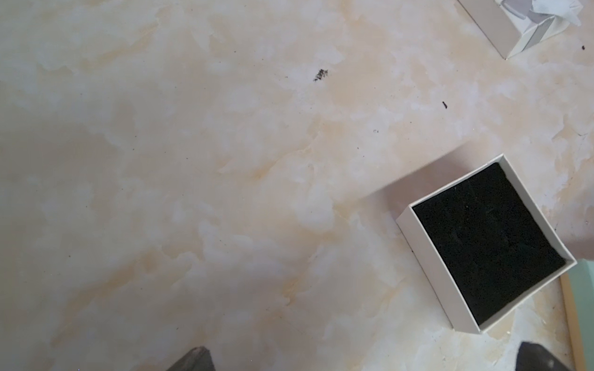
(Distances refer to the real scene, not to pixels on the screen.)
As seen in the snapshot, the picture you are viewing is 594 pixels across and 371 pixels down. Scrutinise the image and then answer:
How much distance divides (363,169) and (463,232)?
0.251 ft

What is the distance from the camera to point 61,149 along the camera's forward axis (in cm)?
23.1

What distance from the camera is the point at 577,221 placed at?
189 mm

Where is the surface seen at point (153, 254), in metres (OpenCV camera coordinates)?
(-0.080, 0.038, 0.204)

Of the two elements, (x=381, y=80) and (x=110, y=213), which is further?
(x=381, y=80)

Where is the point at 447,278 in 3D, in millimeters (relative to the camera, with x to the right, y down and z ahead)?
(82, 47, 159)

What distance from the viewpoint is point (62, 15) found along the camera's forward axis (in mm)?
267

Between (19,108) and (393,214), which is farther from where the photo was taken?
(19,108)

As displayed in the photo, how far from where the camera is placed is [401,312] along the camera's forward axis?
182 millimetres

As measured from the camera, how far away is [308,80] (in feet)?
0.785

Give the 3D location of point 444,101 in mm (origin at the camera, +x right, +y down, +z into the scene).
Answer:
(115, -61, 227)

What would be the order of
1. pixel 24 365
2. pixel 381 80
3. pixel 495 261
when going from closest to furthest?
pixel 495 261, pixel 24 365, pixel 381 80

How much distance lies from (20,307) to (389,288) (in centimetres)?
20.0

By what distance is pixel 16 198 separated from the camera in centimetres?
22.2

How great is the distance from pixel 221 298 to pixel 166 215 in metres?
0.059

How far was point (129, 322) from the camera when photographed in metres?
0.193

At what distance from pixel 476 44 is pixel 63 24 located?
0.314m

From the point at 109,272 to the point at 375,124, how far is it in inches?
7.23

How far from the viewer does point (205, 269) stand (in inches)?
7.84

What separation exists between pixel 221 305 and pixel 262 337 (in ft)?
0.094

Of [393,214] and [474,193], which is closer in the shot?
[474,193]

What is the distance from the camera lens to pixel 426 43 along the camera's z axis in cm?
24.6

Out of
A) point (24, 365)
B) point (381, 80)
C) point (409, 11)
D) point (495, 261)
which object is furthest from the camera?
point (409, 11)
